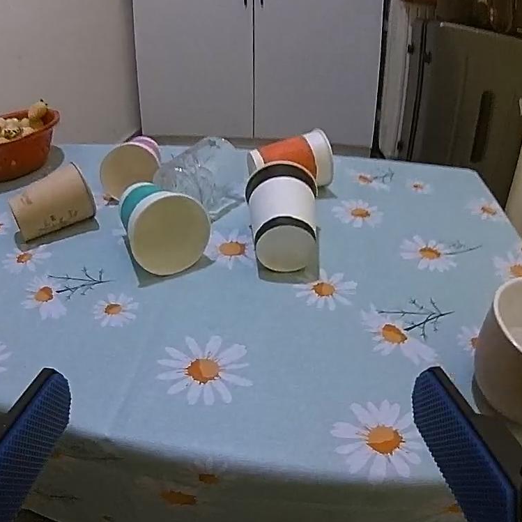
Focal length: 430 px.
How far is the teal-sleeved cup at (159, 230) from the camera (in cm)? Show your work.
Real size ≈ 7.4 cm
Opposite edges: (146, 271), (173, 192)
Size in the image = √((173 − 146)² + (271 − 192)²) = 83 px
Depth = focal length × real size / size in the image = 430 × 7.4 / 83 = 38.3 cm
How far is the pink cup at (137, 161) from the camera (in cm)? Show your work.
Real size ≈ 8.0 cm
Opposite edges: (100, 181), (159, 150)
Size in the image = √((159 − 100)² + (181 − 150)²) = 67 px
Depth = focal length × real size / size in the image = 430 × 8.0 / 67 = 51.3 cm
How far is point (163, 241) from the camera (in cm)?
37.3
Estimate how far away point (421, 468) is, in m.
0.222
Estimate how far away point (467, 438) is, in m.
0.077
